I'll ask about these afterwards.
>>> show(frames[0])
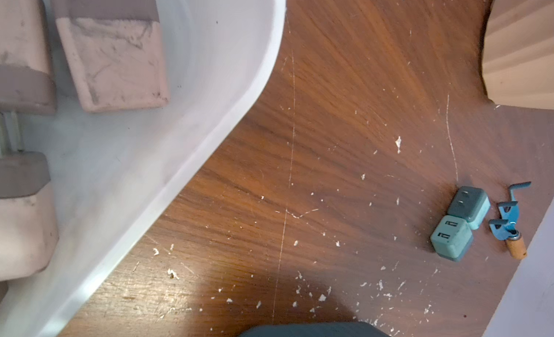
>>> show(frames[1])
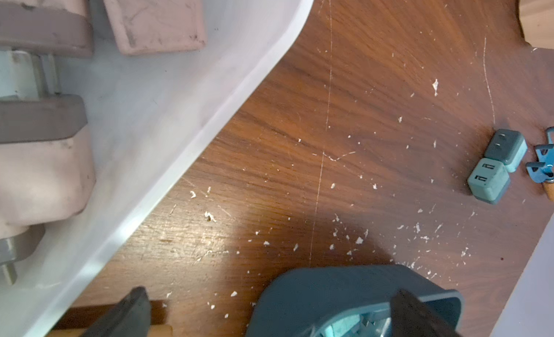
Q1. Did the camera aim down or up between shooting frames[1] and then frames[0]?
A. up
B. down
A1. A.

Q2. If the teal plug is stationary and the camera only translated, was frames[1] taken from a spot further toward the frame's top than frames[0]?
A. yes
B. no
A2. B.

